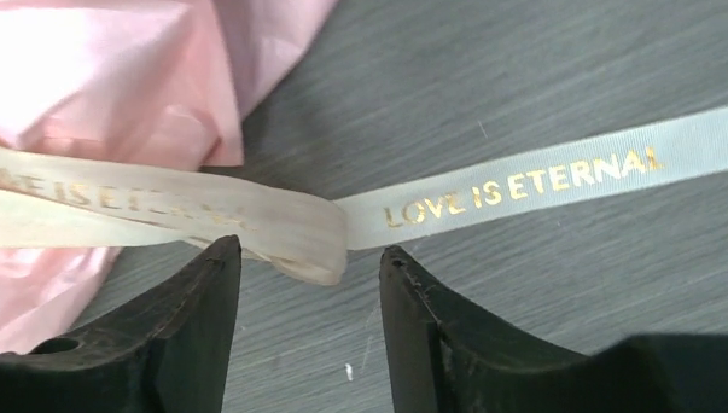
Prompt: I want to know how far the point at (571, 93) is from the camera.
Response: 222 millimeters

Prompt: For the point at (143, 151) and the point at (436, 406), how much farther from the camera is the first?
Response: 112 millimeters

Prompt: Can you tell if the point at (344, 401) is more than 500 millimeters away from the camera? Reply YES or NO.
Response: NO

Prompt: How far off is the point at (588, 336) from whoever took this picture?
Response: 239 millimeters

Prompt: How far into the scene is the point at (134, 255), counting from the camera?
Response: 244 millimeters

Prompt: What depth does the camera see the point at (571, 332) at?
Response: 239 millimeters

